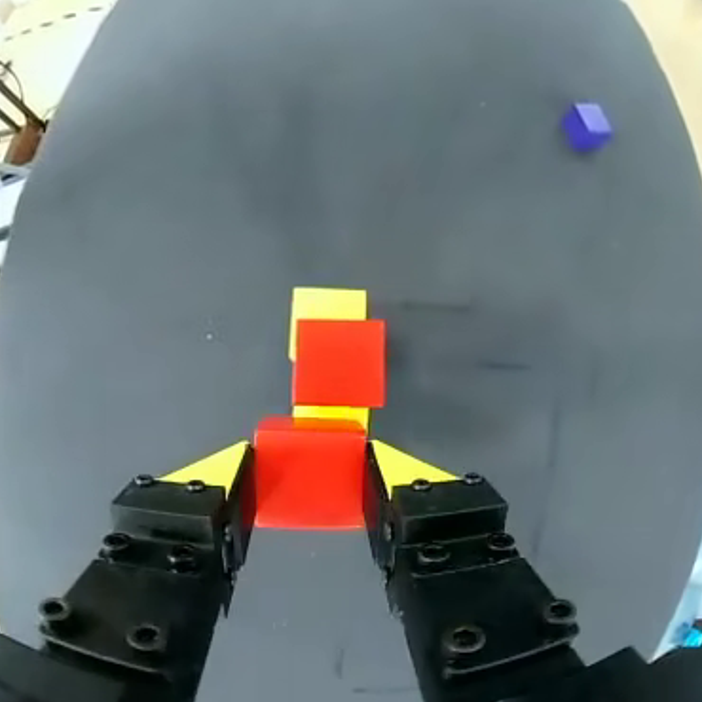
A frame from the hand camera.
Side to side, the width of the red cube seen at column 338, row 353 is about three centimetres.
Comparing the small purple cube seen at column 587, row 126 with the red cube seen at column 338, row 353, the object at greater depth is the small purple cube.
